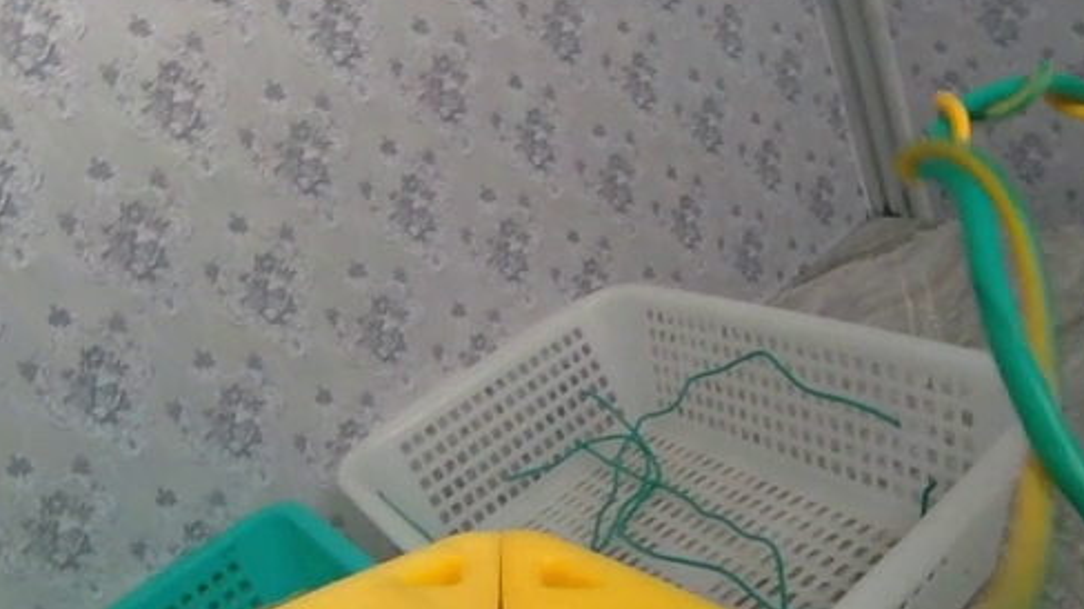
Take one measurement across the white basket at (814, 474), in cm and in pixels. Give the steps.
Real size: about 34.6 cm
Opposite edges: (447, 380), (1002, 539)
Size in the image = sqrt((1002 - 447)^2 + (539 - 380)^2) = 577 px
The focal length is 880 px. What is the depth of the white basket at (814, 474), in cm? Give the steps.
Distance from the camera = focal length * real size / size in the image = 880 * 34.6 / 577 = 52.8 cm
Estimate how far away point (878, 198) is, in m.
0.880
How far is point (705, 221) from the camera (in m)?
0.763
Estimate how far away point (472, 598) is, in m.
0.075
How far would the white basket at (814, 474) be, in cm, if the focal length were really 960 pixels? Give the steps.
Distance from the camera = focal length * real size / size in the image = 960 * 34.6 / 577 = 57.6 cm
